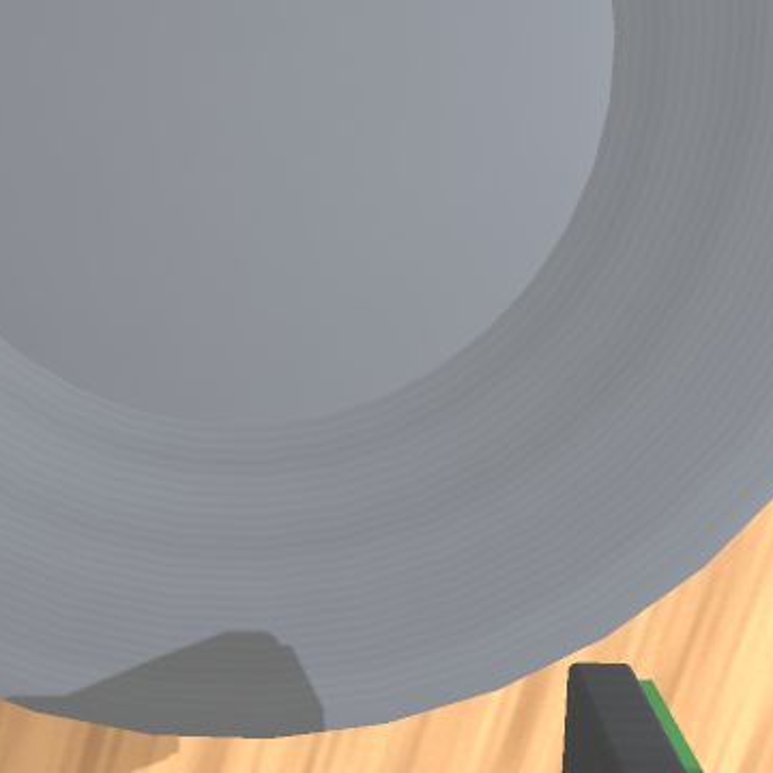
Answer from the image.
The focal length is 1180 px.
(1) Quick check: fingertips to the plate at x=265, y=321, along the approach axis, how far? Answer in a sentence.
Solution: The along-axis distance from the fingertips to the plate works out to 49 mm.
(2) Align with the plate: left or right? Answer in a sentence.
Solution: In this image, the plate sits on the gripper's right.
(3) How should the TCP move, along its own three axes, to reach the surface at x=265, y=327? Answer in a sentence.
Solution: Expressed in the hand's own frame, the displacement to the surface at x=265, y=327 is 10 mm right, 35 mm up and 49 mm forward.
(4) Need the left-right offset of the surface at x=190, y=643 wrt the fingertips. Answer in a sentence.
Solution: For the fingers to line up with the surface at x=190, y=643, the hand should shift 1 mm right.
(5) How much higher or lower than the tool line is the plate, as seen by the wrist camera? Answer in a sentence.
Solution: On the wrist cam picture, the plate is away from where the fingers aim, vertically, by 36 mm up.
